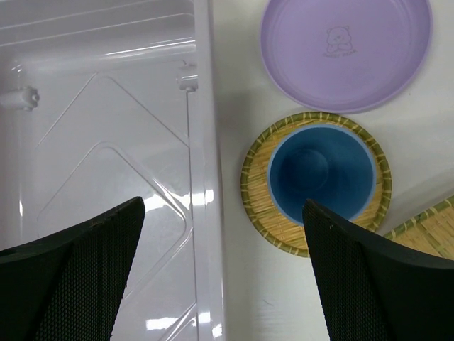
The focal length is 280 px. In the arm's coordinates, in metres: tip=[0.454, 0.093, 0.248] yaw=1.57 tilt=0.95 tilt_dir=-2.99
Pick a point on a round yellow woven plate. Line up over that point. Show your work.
Round yellow woven plate: at (286, 234)
Spot straight below the gripper: (265, 194)
Offset right in the image ≈ 0.026 m
Offset up in the image ≈ -0.050 m
Image right, in the arm's axes = (cos(yaw), sin(yaw)) = (cos(1.57), sin(1.57)) = (0.001, 1.000)
Image up, in the arm's axes = (-sin(yaw), cos(yaw)) = (-1.000, 0.001)
Move = offset right × image right + offset up × image up = 0.026 × (0.001, 1.000) + (-0.050) × (-1.000, 0.001) = (0.050, 0.026) m
New position = tip + move = (0.454, 0.093) + (0.050, 0.026) = (0.504, 0.119) m
Length of the move = √(0.050² + 0.026²) = 0.056 m
Already lined up (within 0.02 m)? 0.056 ≥ 0.02, so no
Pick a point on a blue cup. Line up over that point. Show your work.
Blue cup: at (322, 163)
Spot straight below the gripper: (265, 194)
Offset right in the image ≈ 0.071 m
Offset up in the image ≈ 0.038 m
Image right, in the arm's axes = (cos(yaw), sin(yaw)) = (cos(1.57), sin(1.57)) = (0.001, 1.000)
Image up, in the arm's axes = (-sin(yaw), cos(yaw)) = (-1.000, 0.001)
Move = offset right × image right + offset up × image up = 0.071 × (0.001, 1.000) + 0.038 × (-1.000, 0.001) = (-0.038, 0.071) m
New position = tip + move = (0.454, 0.093) + (-0.038, 0.071) = (0.416, 0.164) m
Length of the move = √((-0.038)² + 0.071²) = 0.081 m
Already lined up (within 0.02 m)? 0.081 ≥ 0.02, so no
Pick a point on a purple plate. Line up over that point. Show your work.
Purple plate: at (341, 56)
Spot straight below the gripper: (265, 194)
Offset right in the image ≈ 0.098 m
Offset up in the image ≈ 0.175 m
Image right, in the arm's axes = (cos(yaw), sin(yaw)) = (cos(1.57), sin(1.57)) = (0.001, 1.000)
Image up, in the arm's axes = (-sin(yaw), cos(yaw)) = (-1.000, 0.001)
Move = offset right × image right + offset up × image up = 0.098 × (0.001, 1.000) + 0.175 × (-1.000, 0.001) = (-0.175, 0.098) m
New position = tip + move = (0.454, 0.093) + (-0.175, 0.098) = (0.279, 0.191) m
Length of the move = √((-0.175)² + 0.098²) = 0.201 m
Already lined up (within 0.02 m)? 0.201 ≥ 0.02, so no
